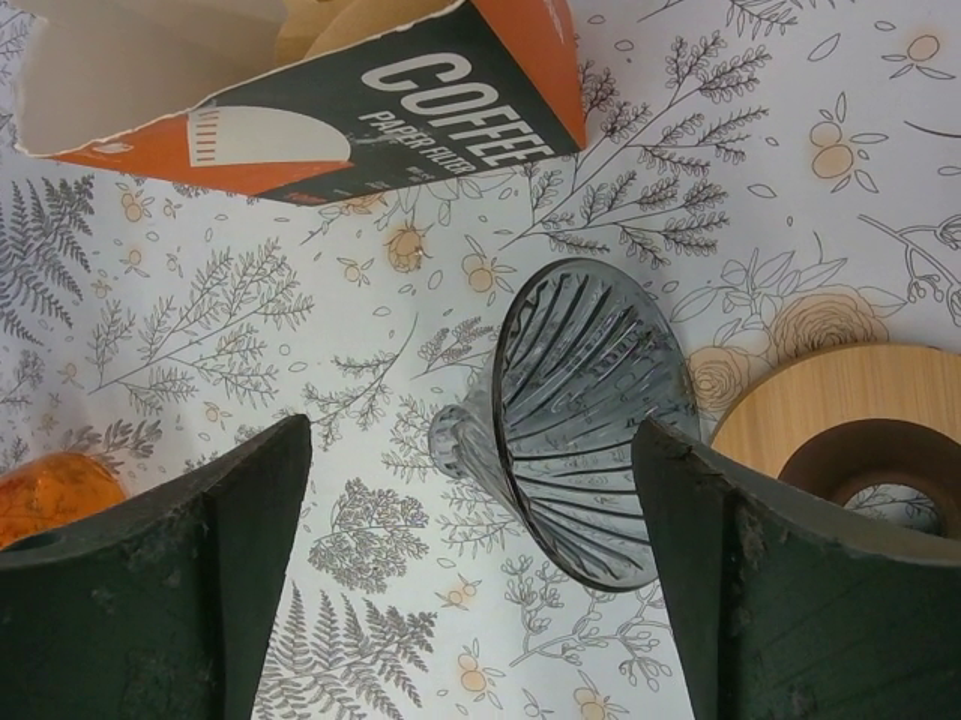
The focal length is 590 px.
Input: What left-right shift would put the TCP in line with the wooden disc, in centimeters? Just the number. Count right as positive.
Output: +14.7
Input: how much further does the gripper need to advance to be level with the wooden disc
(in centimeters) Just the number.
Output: 3.8
